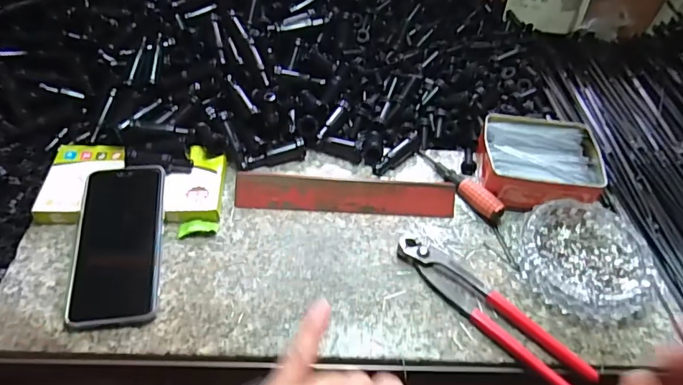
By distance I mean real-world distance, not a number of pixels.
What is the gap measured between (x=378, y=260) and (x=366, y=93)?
0.248 m

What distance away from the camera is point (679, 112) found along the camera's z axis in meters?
0.621

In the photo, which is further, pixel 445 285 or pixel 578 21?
pixel 578 21

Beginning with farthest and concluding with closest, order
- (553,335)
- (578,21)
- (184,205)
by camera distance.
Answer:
(578,21)
(184,205)
(553,335)

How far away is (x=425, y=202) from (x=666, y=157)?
1.014ft

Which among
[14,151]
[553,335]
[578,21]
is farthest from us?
[578,21]

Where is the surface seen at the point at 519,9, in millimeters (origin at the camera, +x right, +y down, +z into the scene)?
(281, -289, 761)

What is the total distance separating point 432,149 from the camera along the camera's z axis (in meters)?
0.595

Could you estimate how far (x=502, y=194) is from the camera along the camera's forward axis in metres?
0.513

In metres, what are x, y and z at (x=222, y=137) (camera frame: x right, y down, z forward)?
(-0.128, -0.059, 0.519)

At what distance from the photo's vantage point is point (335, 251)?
48.3cm

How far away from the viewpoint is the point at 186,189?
0.499 meters

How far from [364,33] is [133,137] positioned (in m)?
0.327

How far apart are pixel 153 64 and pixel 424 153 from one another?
0.343m

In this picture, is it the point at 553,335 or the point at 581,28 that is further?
the point at 581,28

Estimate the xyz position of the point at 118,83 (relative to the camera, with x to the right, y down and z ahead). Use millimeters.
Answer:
(-255, -124, 551)

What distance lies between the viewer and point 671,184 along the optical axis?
1.816 feet

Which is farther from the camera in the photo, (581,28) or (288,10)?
(581,28)

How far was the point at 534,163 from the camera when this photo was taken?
532 millimetres

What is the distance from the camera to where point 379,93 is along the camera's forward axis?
621mm

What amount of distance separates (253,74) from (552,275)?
398 mm

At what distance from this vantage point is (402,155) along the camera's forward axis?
0.562m

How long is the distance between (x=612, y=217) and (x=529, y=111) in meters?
0.169
